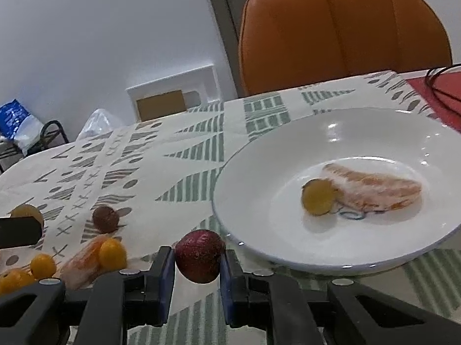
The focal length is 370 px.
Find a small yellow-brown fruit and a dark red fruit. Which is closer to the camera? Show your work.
Small yellow-brown fruit: pixel (318, 197), depth ≈ 26.1 cm
Dark red fruit: pixel (198, 254), depth ≈ 13.1 cm
Compare the depths: 13.1 < 26.1
Closer: dark red fruit
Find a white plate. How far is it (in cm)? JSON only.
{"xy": [440, 232], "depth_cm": 17.9}
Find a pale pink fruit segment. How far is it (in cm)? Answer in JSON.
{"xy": [371, 185], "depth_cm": 24.8}
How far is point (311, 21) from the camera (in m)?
0.73
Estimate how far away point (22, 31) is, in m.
1.77
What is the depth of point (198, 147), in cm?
44.1
